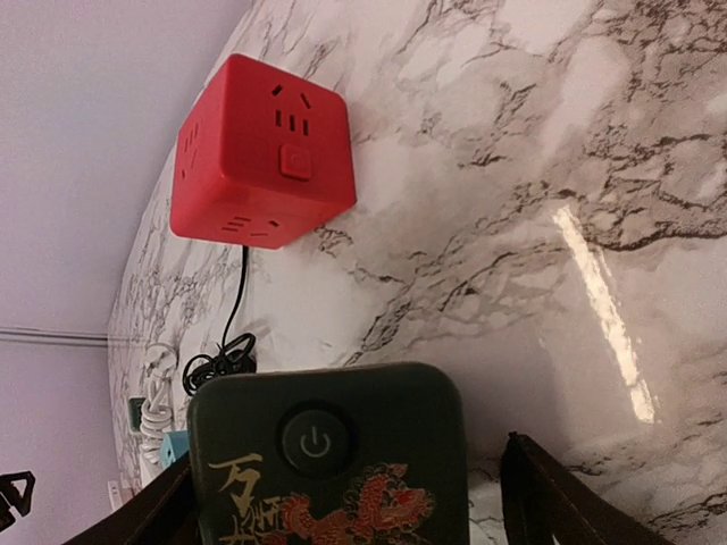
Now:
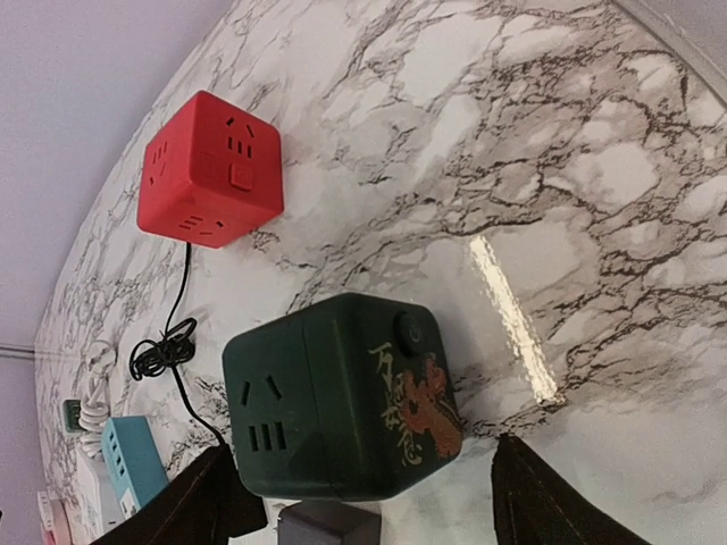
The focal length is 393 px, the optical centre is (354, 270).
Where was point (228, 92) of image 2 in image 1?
[281, 58]
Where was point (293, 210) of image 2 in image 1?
[369, 202]
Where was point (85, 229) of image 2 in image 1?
[146, 219]
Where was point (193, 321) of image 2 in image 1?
[252, 337]
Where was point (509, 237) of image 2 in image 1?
[689, 257]
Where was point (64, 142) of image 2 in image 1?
[113, 131]
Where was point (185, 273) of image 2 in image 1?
[243, 275]
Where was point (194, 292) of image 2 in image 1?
[254, 299]
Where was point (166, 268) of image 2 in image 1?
[223, 267]
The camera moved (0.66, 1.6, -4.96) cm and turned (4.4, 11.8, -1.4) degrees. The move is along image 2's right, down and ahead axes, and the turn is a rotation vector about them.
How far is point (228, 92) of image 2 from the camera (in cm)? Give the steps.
Same point in image 1: (281, 58)
Lens distortion: too large to triangulate
Estimated depth: about 27.4 cm
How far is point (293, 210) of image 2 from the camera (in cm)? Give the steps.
Same point in image 1: (369, 202)
Lens distortion: small
Without the rotation = (369, 202) rotated by (-4.4, -11.8, 1.4) degrees = (289, 232)
Parallax in y = 232 - 210 = 22 px
Pixels from centre = 232 - 270 = -38 px
Depth = (focal length * move down - pixels from centre * move ahead) / parallax = (393 * 1.6 - (-38) * (-4.96)) / 22 = (628.8 - 188.48) / 22 = 440.32 / 22 = 20.0 cm
